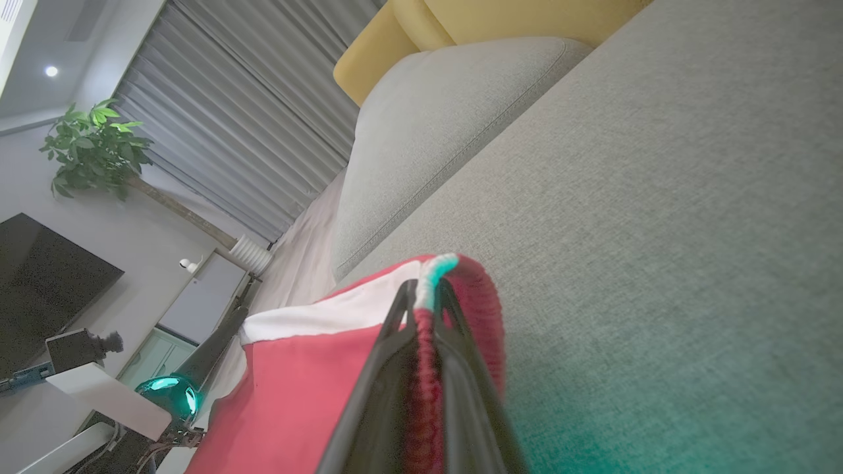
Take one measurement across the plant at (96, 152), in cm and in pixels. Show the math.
Physical span ≈ 75.2 cm
Endpoints: (63, 195), (121, 120)
Apparent span = √((121 - 63)² + (195 - 120)²) = 95 px
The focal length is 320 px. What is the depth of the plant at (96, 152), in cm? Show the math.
Depth = focal length × physical span / apparent span = 320 × 75.2 / 95 = 253.3 cm
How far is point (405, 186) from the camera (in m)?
0.52
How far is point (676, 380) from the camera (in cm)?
9.7
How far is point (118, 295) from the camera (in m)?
2.25
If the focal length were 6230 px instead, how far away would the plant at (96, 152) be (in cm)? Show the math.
Depth = focal length × physical span / apparent span = 6230 × 75.2 / 95 = 4931.5 cm
